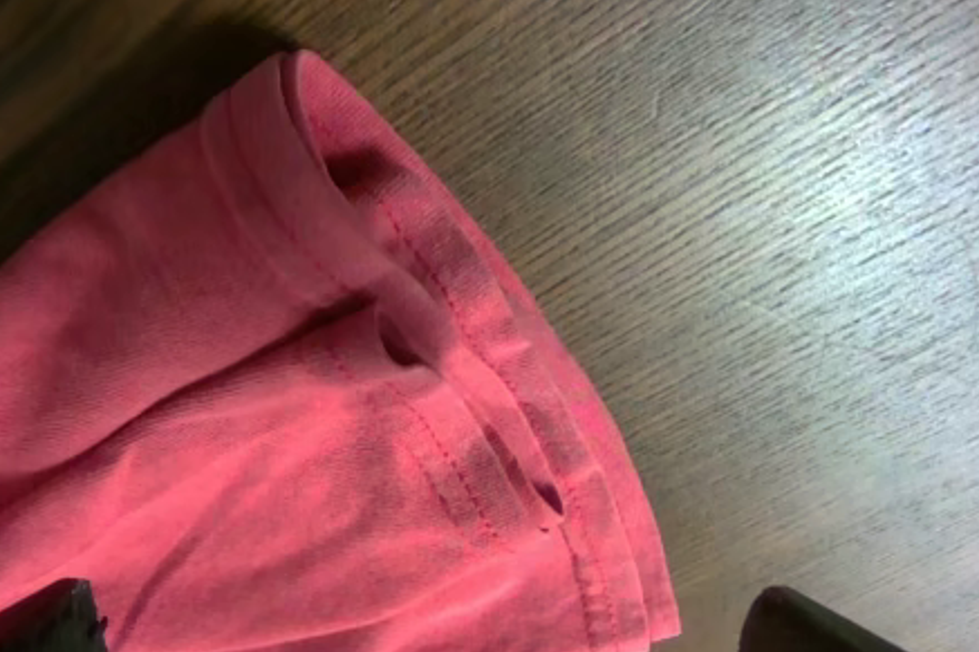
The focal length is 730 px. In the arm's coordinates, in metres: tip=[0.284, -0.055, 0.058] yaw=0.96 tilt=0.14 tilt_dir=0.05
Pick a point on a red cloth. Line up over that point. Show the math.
Red cloth: pixel (245, 413)
Going straight down, the gripper lands at: (398, 398)
Offset right in the picture ~ -0.028 m
Offset up in the picture ~ -0.001 m
Picture right, in the arm's axes = (cos(yaw), sin(yaw)) = (cos(0.96), sin(0.96)) = (0.574, 0.819)
Picture up, in the arm's axes = (-sin(yaw), cos(yaw)) = (-0.819, 0.574)
Move = offset right * picture right + offset up * picture up = -0.028 * (0.574, 0.819) + (-0.001) * (-0.819, 0.574) = (-0.015, -0.024) m
Target = tip + move = (0.284, -0.055) + (-0.015, -0.024) = (0.269, -0.079) m
Distance to move = sqrt((-0.015)**2 + (-0.024)**2) = 0.028 m
Lined up before the move (within 0.02 m)? 0.028 >= 0.02, so no
